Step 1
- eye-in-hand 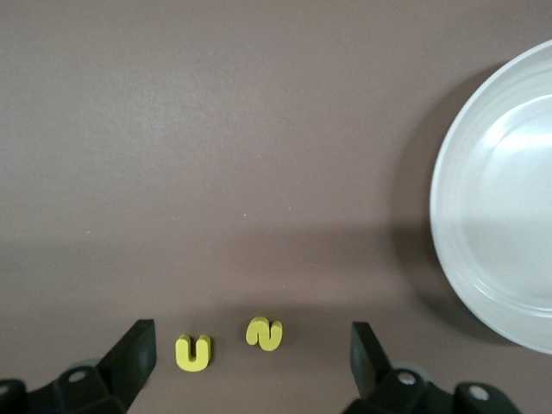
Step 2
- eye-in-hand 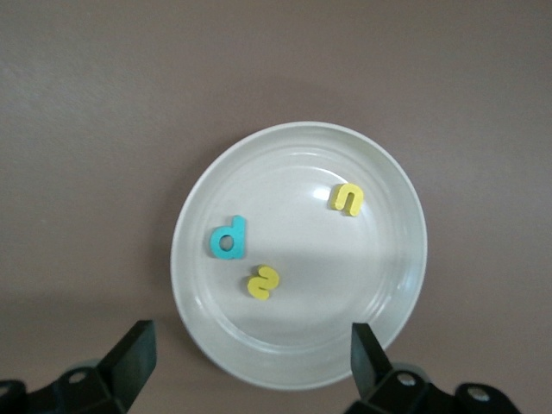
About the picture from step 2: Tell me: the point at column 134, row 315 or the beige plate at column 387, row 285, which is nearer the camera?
The point at column 134, row 315 is closest.
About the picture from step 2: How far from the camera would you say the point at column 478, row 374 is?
Around 12.7 in.
